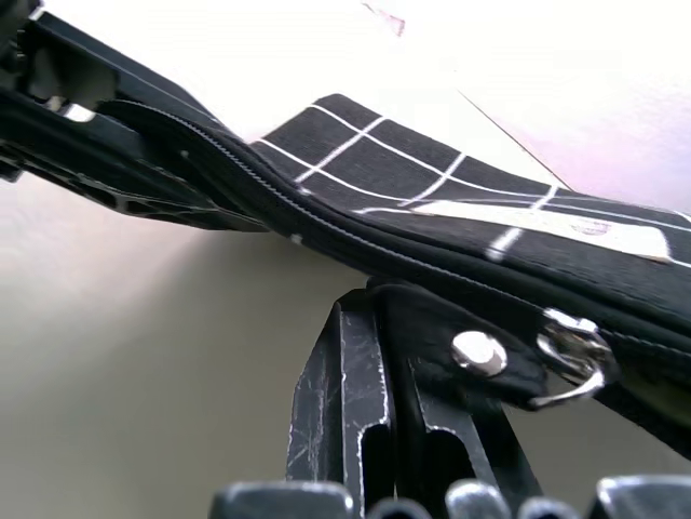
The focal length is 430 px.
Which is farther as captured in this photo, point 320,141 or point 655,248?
point 320,141

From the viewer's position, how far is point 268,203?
3.24 inches

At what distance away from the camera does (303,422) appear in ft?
0.202

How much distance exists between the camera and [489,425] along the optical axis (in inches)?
2.37

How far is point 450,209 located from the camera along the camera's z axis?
0.094 metres

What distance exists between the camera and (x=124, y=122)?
9.9cm

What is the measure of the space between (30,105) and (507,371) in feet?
0.352

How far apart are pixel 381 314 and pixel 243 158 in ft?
0.132

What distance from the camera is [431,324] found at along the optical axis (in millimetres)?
72

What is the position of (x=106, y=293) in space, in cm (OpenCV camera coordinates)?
(-7.7, 1.1, 14.0)

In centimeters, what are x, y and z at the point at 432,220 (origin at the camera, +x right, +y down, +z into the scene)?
(1.9, -0.8, 8.6)

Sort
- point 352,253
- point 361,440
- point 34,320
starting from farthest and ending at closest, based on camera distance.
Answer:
point 34,320 → point 352,253 → point 361,440

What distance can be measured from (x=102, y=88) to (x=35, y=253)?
8.0 cm

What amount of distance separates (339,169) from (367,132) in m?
0.024

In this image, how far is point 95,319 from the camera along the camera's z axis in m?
0.136

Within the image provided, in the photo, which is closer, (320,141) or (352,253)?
(352,253)

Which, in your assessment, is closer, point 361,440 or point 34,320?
point 361,440

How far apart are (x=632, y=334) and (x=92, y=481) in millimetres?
129

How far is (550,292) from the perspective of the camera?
6.8cm

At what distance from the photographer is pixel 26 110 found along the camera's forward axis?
0.090 metres

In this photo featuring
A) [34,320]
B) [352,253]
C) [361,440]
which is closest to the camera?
[361,440]

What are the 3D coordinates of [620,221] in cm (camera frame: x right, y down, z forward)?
(6.1, -0.8, 9.2)
